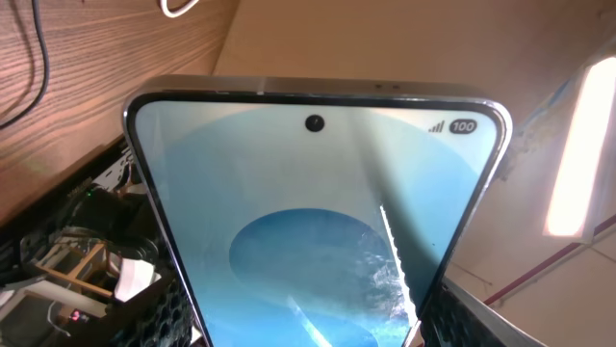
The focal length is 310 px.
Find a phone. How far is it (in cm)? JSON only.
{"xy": [315, 176], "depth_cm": 6.4}
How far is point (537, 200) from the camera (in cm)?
210.8
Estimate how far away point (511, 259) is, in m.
2.103
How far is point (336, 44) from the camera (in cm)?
76.9
